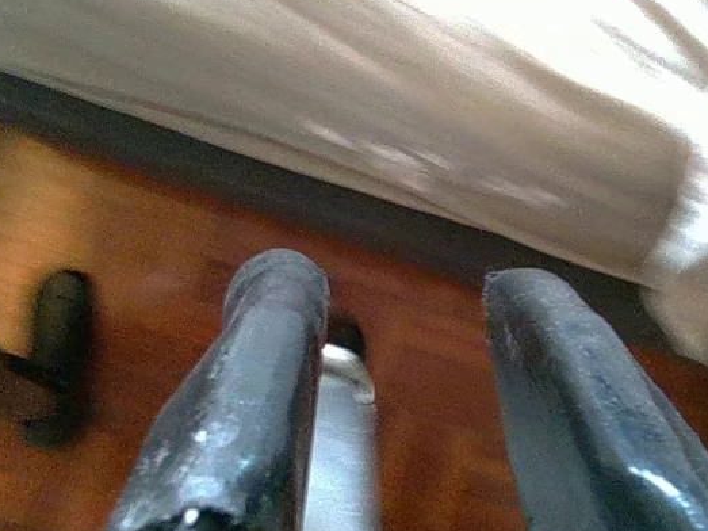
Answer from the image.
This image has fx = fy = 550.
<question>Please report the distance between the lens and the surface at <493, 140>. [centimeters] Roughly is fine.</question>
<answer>28 centimeters</answer>
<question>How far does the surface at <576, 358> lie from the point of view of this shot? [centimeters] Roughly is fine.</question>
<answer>7 centimeters</answer>
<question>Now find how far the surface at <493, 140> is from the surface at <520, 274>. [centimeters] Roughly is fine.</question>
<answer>21 centimeters</answer>
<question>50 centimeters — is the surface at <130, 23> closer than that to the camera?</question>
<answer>yes</answer>
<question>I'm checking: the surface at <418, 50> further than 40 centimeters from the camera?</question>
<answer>no</answer>
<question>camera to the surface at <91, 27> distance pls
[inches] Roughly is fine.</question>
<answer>12 inches</answer>
